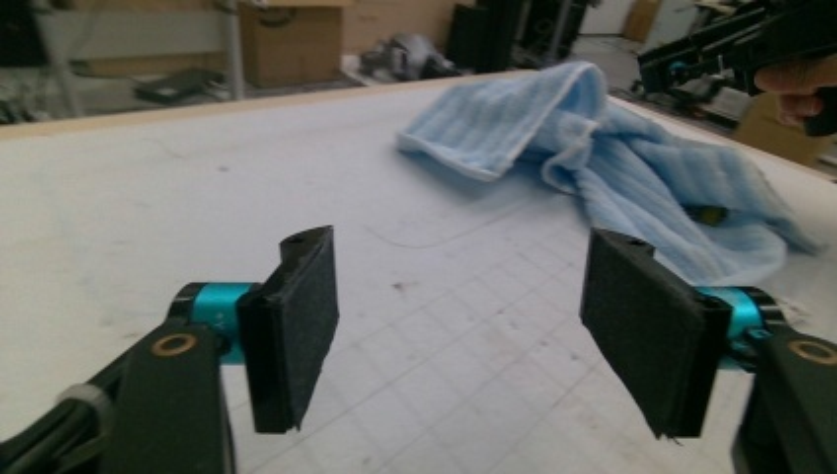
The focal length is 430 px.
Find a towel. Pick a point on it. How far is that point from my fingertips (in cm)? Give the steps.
Where the fingertips would meet: at (455, 265), depth ≈ 11.4 cm
Towel: at (593, 157), depth ≈ 34.2 cm
Ahead = object depth − fingertip depth = 34.2 − 11.4 = 22.8 cm
Right of the fingertips ≈ 13.0 cm
Down from the fingertips ≈ -7.2 cm
Distance = √(ahead² + right² + down²) = √(22.8² + 13.0² + (-7.2)²) = 27.2 cm
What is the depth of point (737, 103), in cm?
278.6
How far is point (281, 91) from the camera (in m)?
2.23
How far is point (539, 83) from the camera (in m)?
0.33
